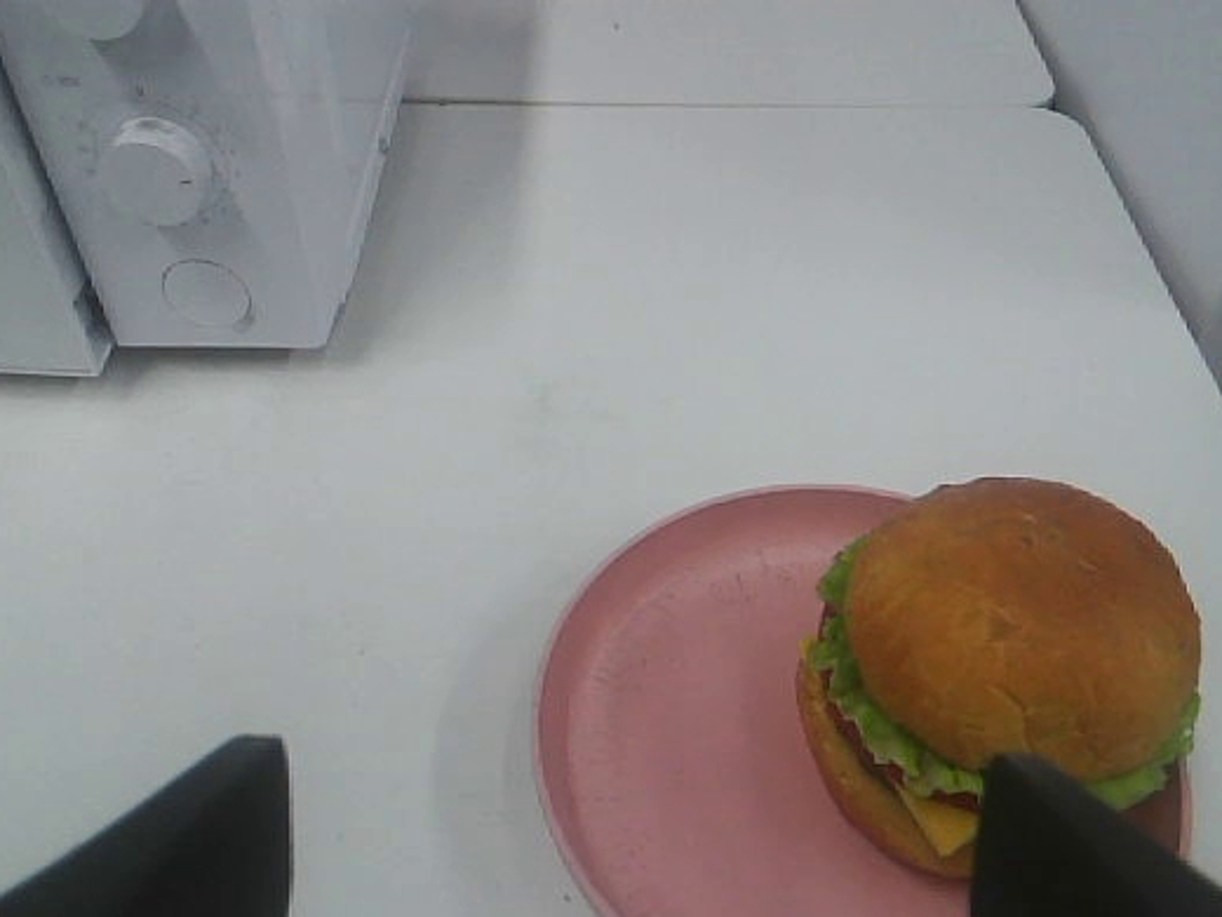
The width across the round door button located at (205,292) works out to 34 millimeters.
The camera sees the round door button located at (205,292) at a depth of 493 millimeters.
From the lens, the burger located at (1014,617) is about 292 millimeters away.
